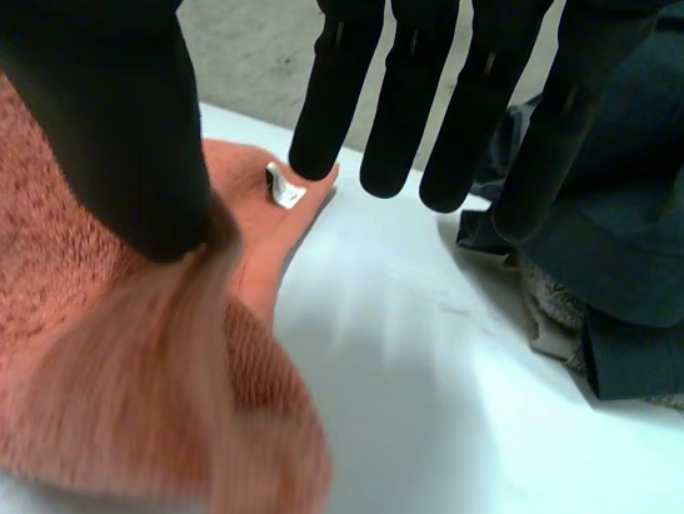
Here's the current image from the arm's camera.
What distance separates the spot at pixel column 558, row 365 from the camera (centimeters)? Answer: 23.9
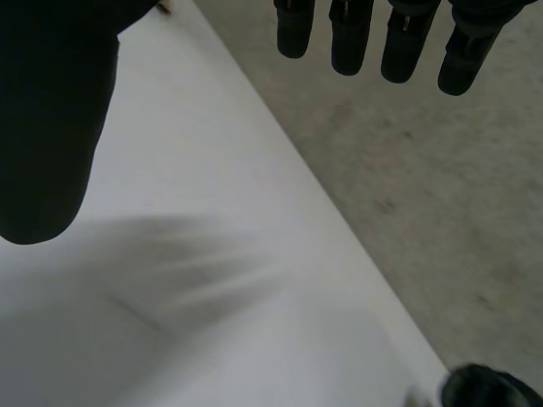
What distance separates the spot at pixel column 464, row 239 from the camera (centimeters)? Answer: 58.5
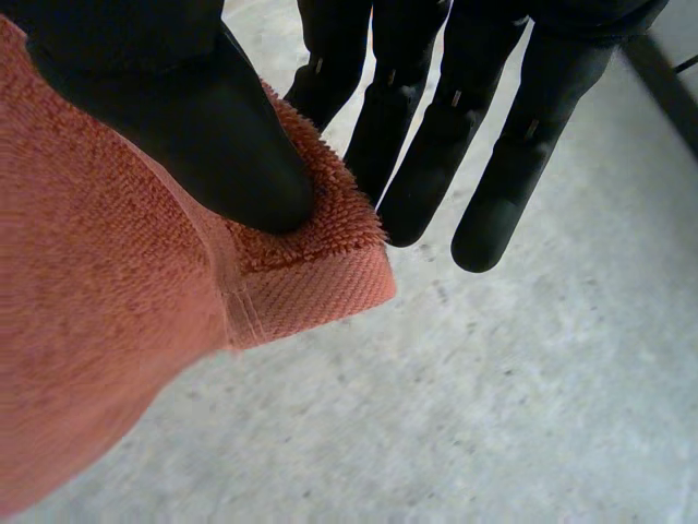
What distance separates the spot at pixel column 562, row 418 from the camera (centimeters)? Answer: 71.8
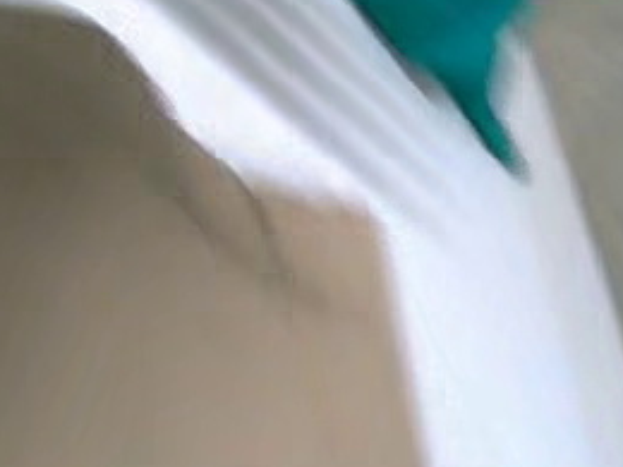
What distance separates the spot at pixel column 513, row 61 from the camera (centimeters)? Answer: 77.6
